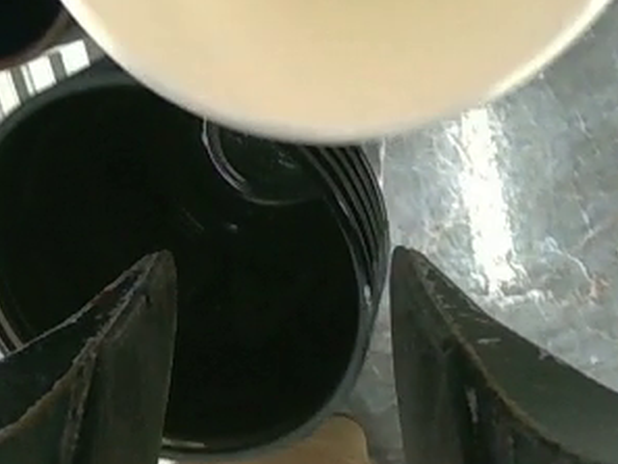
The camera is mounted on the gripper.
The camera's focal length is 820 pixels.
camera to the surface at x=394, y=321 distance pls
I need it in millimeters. That's 136 mm.
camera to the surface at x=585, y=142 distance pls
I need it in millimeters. That's 253 mm.
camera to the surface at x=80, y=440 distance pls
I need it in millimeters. That's 78 mm.
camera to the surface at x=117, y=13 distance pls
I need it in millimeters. That's 117 mm.
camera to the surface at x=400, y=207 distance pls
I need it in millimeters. That's 276 mm.
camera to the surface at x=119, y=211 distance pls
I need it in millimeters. That's 203 mm.
